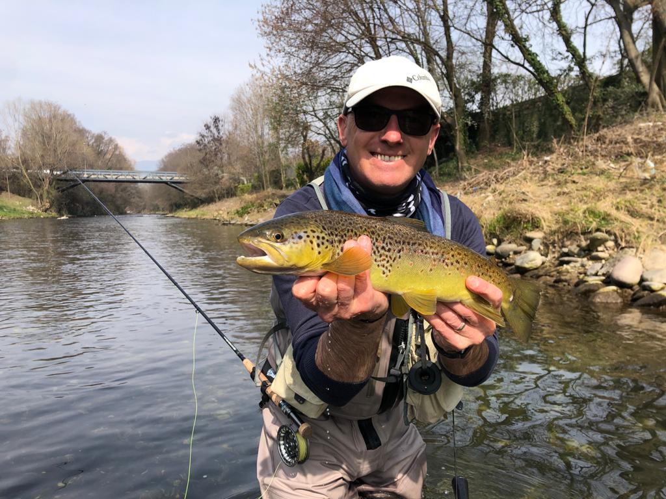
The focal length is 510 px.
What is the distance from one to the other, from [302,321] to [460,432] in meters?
3.50

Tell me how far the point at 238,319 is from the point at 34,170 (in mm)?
54678

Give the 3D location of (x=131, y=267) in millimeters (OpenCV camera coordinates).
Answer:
(-6580, 583, 16594)

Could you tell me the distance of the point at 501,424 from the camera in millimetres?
5191

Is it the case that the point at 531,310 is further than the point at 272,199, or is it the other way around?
the point at 272,199

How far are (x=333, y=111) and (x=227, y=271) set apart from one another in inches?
591

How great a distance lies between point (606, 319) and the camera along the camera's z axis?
8477 mm

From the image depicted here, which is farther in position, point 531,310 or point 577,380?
point 577,380

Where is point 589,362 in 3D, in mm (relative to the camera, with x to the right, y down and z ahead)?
(3354, 1483, 6656)

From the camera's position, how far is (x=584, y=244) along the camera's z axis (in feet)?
36.5

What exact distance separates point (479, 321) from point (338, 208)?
872 millimetres

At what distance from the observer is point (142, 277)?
1452 cm

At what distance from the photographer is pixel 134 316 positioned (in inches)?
379

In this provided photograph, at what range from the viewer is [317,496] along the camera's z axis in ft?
8.07

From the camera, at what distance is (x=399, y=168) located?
260 centimetres

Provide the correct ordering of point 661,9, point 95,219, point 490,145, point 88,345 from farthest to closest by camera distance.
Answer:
point 95,219, point 490,145, point 661,9, point 88,345

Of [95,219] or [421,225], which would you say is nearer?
[421,225]

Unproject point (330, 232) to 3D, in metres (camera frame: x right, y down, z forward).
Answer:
(-0.01, -0.07, 2.04)

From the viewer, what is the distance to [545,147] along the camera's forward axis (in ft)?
69.3

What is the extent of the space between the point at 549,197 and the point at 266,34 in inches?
665

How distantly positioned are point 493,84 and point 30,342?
77.9ft

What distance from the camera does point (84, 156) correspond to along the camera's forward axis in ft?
238

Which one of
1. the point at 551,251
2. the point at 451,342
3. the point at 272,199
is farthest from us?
the point at 272,199
